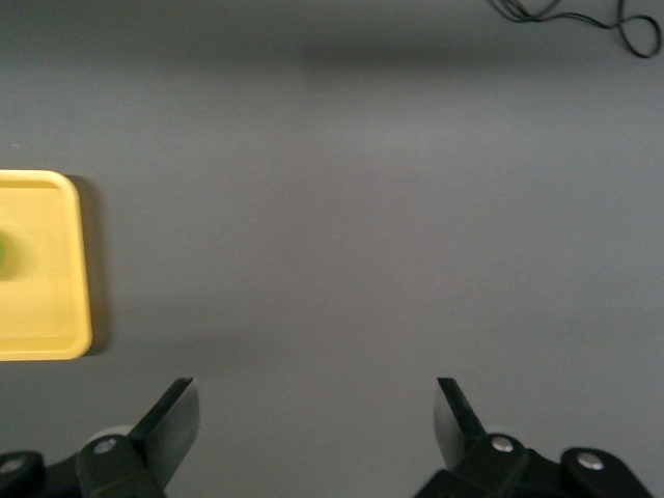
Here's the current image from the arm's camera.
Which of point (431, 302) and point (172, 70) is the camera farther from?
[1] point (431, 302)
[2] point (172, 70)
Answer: 1
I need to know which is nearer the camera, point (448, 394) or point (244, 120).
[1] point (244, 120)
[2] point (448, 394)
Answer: 2
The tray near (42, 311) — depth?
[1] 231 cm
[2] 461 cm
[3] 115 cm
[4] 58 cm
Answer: 4
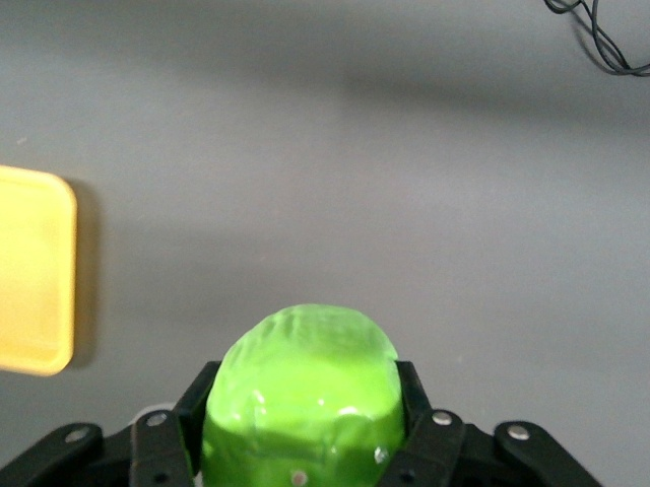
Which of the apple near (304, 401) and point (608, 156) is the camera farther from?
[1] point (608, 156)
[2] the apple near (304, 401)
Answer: 1
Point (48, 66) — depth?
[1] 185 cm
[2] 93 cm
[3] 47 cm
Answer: 3
